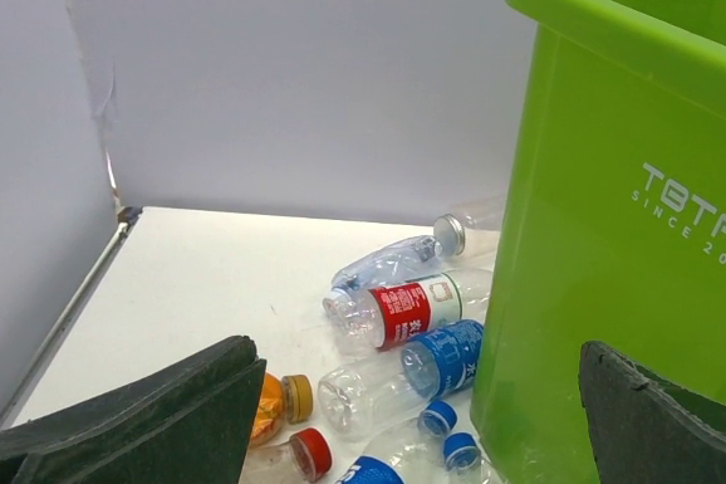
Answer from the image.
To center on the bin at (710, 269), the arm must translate right.
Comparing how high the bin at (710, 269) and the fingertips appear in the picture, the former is higher.
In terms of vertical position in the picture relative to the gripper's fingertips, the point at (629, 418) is further down.
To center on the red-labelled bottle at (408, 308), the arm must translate left.
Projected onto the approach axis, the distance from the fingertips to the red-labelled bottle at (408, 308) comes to 253 millimetres.
